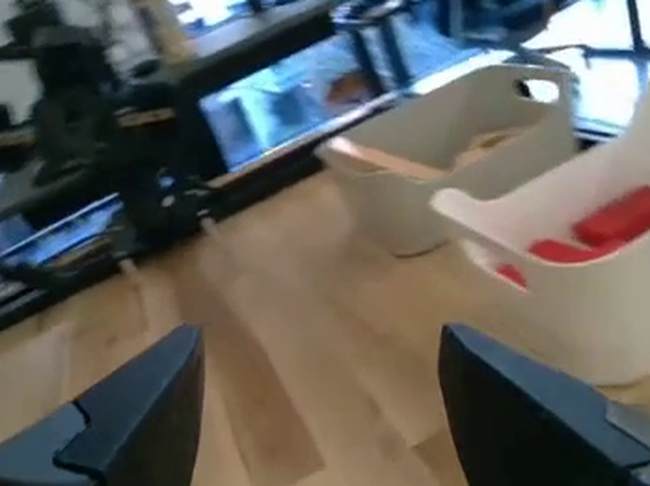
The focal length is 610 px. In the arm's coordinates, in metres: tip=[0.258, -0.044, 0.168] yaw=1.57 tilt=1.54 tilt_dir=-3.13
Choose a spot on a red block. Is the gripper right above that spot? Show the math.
Red block: pixel (647, 207)
Where the gripper would land: below the image
Gap right in the image: about 0.191 m
Gap up in the image: about 0.286 m
Image right, in the arm's axes = (cos(yaw), sin(yaw)) = (cos(1.57), sin(1.57)) = (0.001, 1.000)
Image up, in the arm's axes = (-sin(yaw), cos(yaw)) = (-1.000, 0.001)
Move = gap right * image right + gap up * image up = 0.191 * (0.001, 1.000) + 0.286 * (-1.000, 0.001) = (-0.286, 0.191) m
Target = tip + move = (0.258, -0.044) + (-0.286, 0.191) = (-0.028, 0.147) m
Distance to move = sqrt((-0.286)^2 + 0.191^2) = 0.344 m
Lined up (within 0.02 m)? 0.344 >= 0.02, so no
